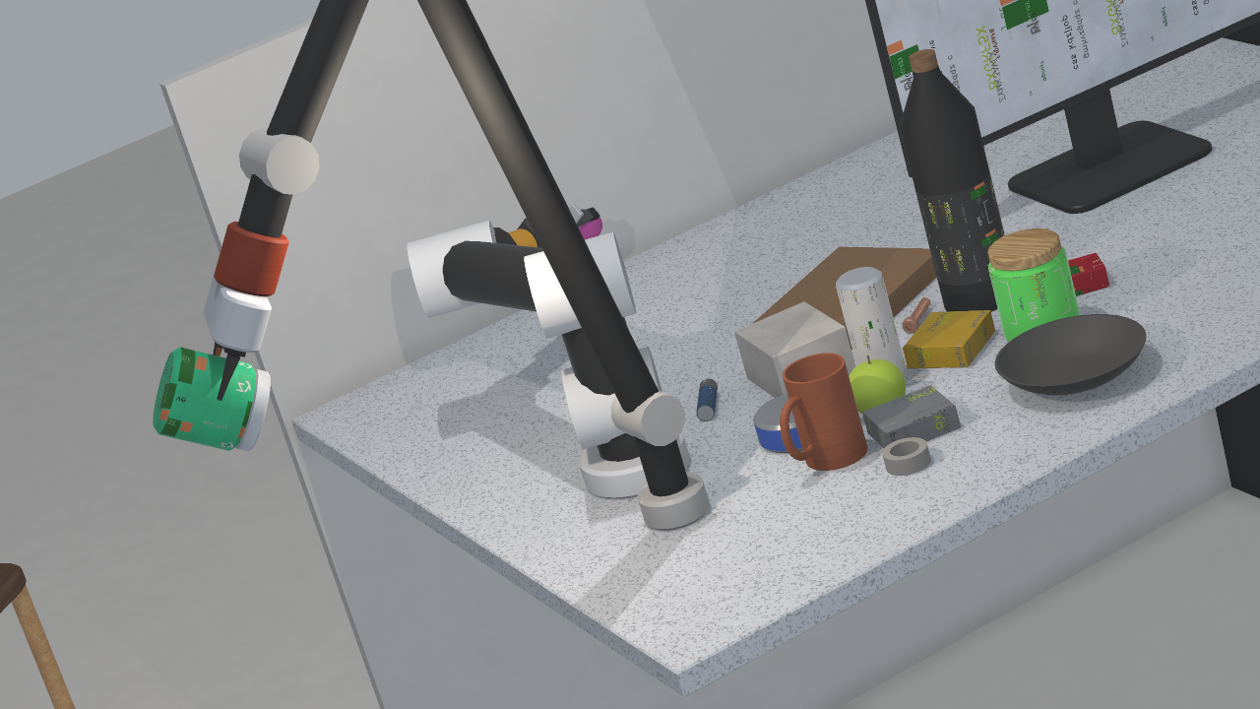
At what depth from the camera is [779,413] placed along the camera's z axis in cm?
325.3

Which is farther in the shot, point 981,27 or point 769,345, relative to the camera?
point 981,27

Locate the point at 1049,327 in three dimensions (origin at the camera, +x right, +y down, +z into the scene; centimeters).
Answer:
(46.5, -3.0, 327.8)

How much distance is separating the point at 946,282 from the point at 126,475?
2623mm

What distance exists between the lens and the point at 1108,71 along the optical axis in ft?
12.04

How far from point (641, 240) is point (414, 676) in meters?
0.64

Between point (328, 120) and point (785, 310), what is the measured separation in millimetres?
627

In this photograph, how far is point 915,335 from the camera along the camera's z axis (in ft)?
11.02

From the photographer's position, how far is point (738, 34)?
3.88 m

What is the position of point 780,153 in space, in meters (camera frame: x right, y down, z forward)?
(0.201, -0.269, 3.951)

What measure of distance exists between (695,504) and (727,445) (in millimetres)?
170

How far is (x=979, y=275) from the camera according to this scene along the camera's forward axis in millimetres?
3409

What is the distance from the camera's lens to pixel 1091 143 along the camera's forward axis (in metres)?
3.70

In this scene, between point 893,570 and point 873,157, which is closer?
point 893,570

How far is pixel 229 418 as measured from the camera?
9.239 feet

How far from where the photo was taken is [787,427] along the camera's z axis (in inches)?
123.32

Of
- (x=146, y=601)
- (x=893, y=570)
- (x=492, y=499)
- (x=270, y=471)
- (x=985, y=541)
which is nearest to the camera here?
(x=893, y=570)

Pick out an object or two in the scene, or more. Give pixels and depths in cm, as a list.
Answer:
- can (869, 317): 327.3 cm
- box (912, 417): 317.4 cm
